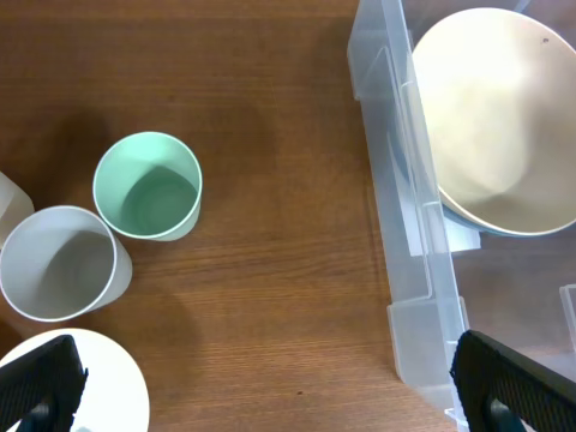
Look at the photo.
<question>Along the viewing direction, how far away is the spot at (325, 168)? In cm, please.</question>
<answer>Around 38.1 centimeters.</answer>
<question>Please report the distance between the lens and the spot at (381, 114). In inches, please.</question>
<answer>Around 13.6 inches.</answer>
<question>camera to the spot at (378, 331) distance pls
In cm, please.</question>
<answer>Around 35.1 centimeters.</answer>
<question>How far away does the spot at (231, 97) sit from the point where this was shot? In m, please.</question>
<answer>Around 0.386 meters.</answer>
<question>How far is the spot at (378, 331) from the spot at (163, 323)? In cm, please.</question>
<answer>Around 18.9 centimeters.</answer>
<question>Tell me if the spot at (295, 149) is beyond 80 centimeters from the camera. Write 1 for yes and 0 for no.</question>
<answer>0</answer>
